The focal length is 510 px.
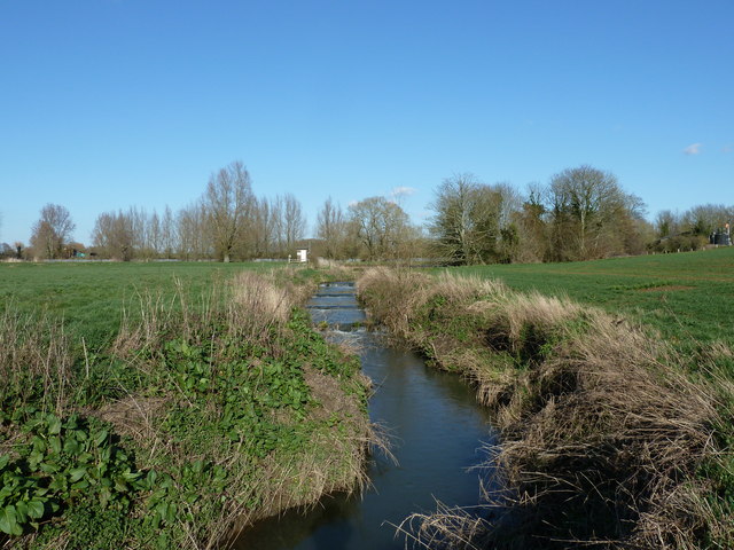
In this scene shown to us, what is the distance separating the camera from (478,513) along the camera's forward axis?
5.73 metres

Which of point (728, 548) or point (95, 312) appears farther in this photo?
point (95, 312)

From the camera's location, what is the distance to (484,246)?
171ft

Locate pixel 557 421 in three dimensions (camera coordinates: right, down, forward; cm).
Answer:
(245, 188, 657)

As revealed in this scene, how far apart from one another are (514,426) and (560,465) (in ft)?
5.89

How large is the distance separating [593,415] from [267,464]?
384 centimetres

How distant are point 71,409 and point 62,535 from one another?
1.59 m

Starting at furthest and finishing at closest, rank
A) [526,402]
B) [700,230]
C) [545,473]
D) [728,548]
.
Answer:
[700,230] > [526,402] > [545,473] > [728,548]

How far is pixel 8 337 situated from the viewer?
19.6 feet

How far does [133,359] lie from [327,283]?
101ft

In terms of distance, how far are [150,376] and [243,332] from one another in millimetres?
1745

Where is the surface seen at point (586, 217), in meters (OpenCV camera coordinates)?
(23.56, -6.21, 55.00)

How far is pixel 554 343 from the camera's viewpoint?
29.9ft

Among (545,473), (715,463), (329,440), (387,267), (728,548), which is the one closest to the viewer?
(728,548)

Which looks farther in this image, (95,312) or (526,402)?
(95,312)

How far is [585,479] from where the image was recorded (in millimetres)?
5457

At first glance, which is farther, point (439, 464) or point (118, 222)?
point (118, 222)

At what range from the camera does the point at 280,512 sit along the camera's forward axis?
18.8ft

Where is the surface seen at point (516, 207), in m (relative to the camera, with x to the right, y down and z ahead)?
(16.85, -7.55, 57.72)

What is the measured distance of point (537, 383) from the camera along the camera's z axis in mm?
8508

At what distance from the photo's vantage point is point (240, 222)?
2616 inches

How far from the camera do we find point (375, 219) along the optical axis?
59469 millimetres

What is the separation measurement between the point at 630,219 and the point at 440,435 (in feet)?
195
